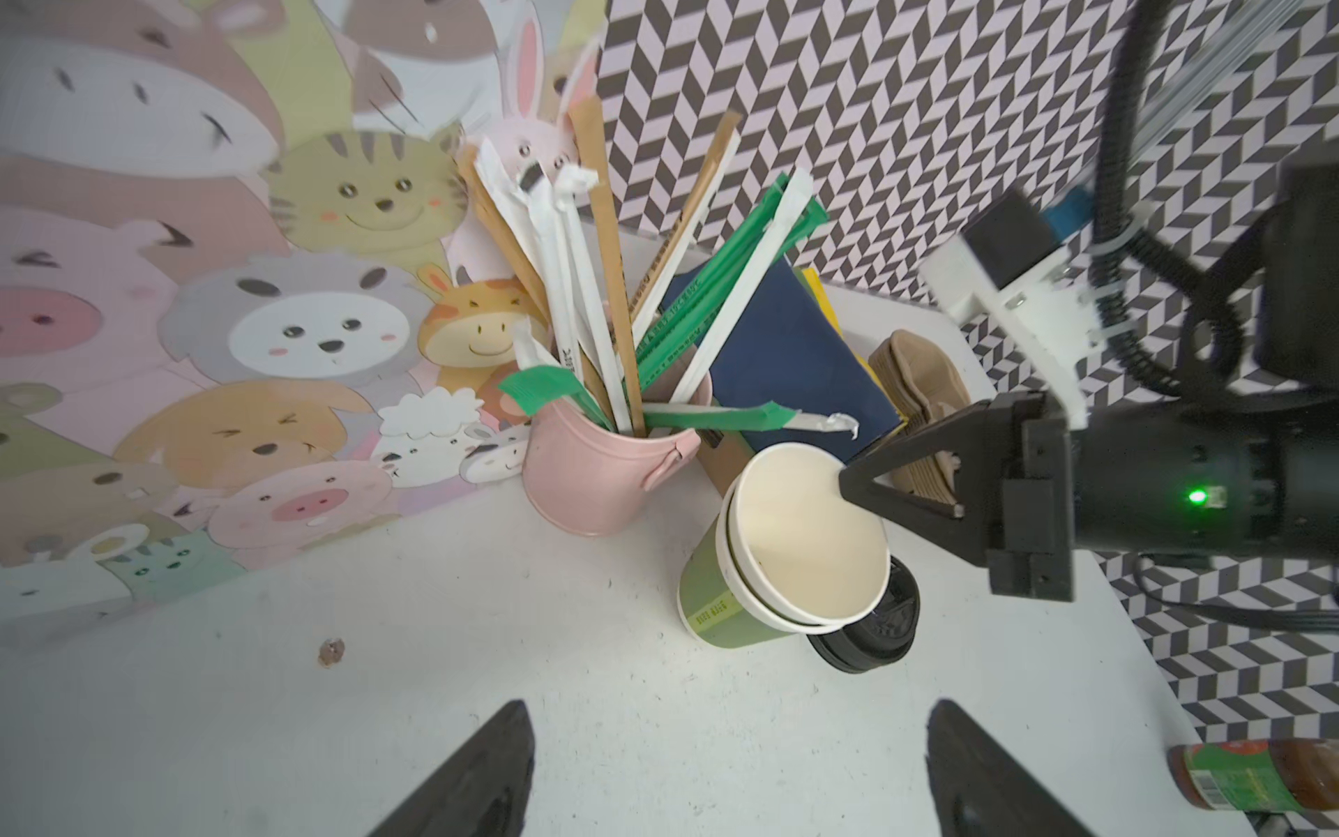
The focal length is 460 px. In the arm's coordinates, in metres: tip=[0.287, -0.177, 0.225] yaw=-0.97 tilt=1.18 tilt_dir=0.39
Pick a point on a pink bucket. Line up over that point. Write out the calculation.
Pink bucket: pixel (593, 472)
Going straight down, the gripper lands at: (533, 790)
Offset right in the picture ≈ -0.011 m (measured parallel to the ground, though from here the point appears right of the landing spot)
Offset up in the picture ≈ 0.132 m
Picture right, in the arm's axes = (cos(yaw), sin(yaw)) = (cos(-0.97), sin(-0.97)) = (0.565, -0.825)
Picture up, in the arm's axes = (-sin(yaw), cos(yaw)) = (0.825, 0.565)
Move = offset right × picture right + offset up × picture up = -0.011 × (0.565, -0.825) + 0.132 × (0.825, 0.565) = (0.103, 0.084) m
Target = tip + move = (0.287, -0.177) + (0.103, 0.084) = (0.390, -0.093) m
Distance to move = √(0.103² + 0.084²) = 0.133 m
Already lined up (within 0.02 m)? 0.133 ≥ 0.02, so no
